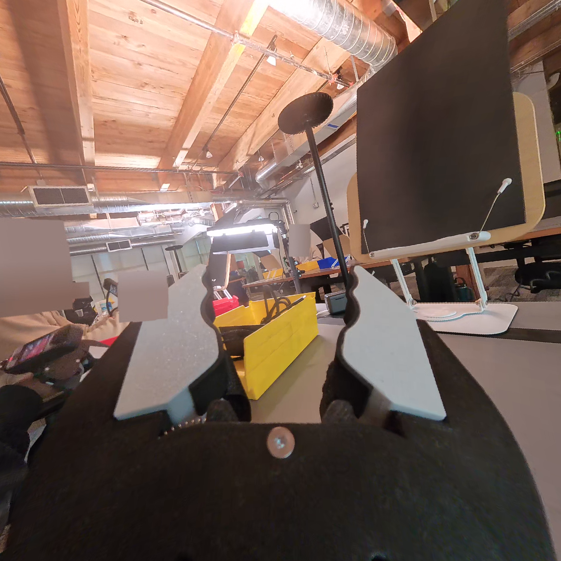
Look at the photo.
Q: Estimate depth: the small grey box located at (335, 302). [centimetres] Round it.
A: 72 cm
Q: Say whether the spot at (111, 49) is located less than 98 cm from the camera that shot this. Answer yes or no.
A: No
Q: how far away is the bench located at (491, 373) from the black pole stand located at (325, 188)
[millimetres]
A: 1640 mm
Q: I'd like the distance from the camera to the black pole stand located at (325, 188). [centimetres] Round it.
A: 173 cm
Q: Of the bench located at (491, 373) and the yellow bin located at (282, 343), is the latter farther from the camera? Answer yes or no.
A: Yes
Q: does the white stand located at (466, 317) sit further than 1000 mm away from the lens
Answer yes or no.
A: No
